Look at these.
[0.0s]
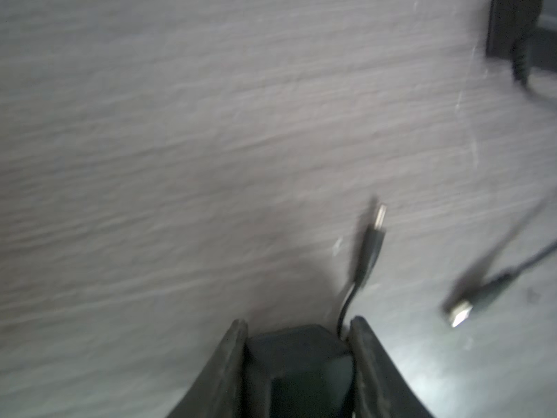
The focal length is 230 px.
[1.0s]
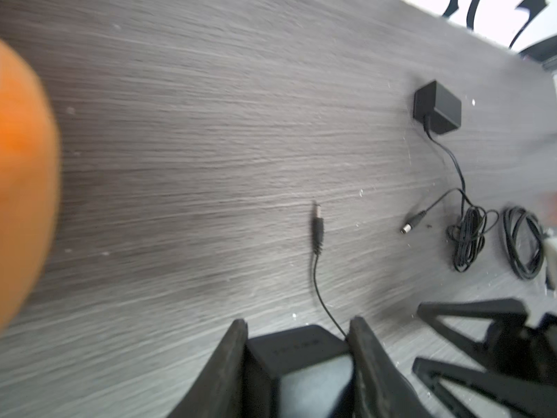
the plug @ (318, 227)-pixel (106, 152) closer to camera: pixel (106, 152)
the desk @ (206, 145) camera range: 159 millimetres
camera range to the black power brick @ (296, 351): 74 millimetres
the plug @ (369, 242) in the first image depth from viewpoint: 104 millimetres
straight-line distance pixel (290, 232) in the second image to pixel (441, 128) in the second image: 220 millimetres
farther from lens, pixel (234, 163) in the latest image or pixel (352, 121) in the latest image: pixel (352, 121) in the latest image
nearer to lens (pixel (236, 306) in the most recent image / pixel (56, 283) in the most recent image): pixel (56, 283) in the most recent image
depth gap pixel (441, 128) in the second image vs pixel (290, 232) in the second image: 76 millimetres
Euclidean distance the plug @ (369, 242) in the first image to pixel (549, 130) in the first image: 112 millimetres
